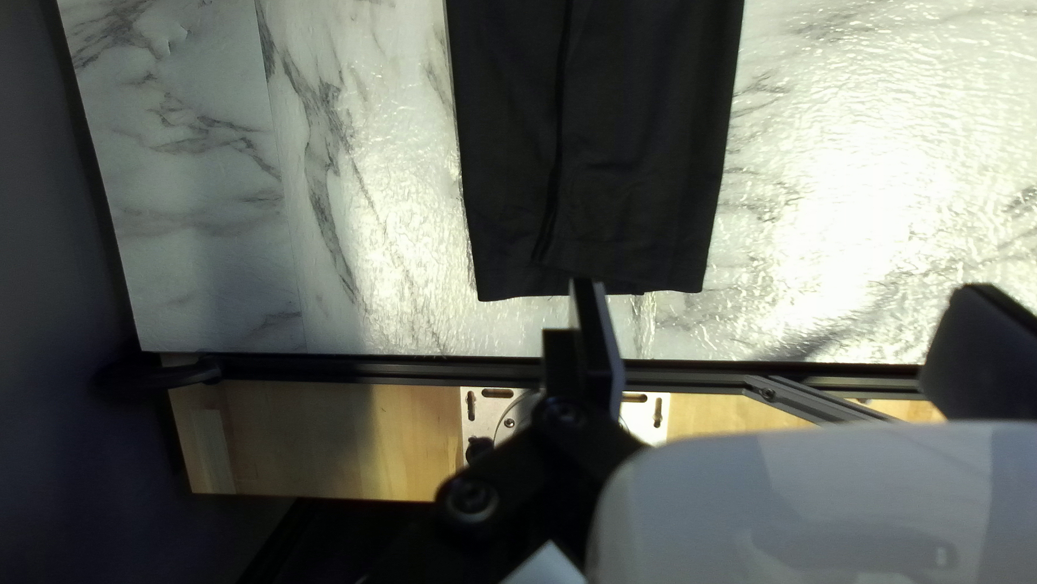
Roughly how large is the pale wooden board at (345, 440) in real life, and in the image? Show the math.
Real span ≈ 28.0 cm
Endpoints: (179, 436), (459, 444)
Span in pixels = √((459 − 179)² + (444 − 436)²) = 280 px
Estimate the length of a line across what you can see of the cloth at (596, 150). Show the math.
Real span ≈ 19.9 cm
Endpoints: (459, 150), (724, 150)
Span in pixels = 724 − 459 = 265 px
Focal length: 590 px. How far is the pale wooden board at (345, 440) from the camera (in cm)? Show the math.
Depth = focal length × real span / span in pixels = 590 × 28.0 / 280 = 59.0 cm
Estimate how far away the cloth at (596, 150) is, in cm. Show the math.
Depth = focal length × real span / span in pixels = 590 × 19.9 / 265 = 44.3 cm
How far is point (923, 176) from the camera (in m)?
0.442
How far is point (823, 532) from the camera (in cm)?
6.9
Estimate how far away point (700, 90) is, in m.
0.432
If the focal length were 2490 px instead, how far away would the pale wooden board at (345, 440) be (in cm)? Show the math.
Depth = focal length × real span / span in pixels = 2490 × 28.0 / 280 = 249.0 cm
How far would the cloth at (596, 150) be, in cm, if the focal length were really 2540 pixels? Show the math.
Depth = focal length × real span / span in pixels = 2540 × 19.9 / 265 = 190.7 cm
